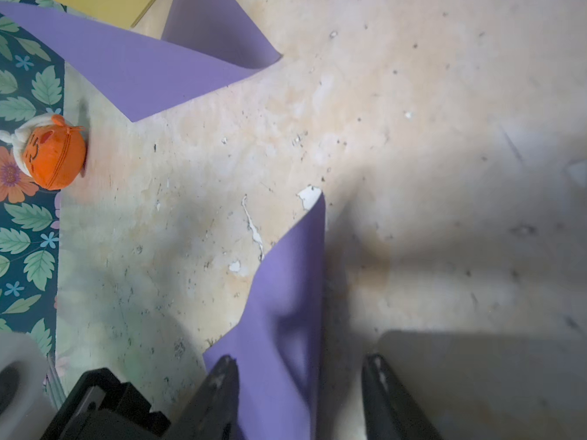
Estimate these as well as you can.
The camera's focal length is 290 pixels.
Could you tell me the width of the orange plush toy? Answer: Approx. 0.099 metres
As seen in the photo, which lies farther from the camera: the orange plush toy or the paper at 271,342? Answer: The orange plush toy
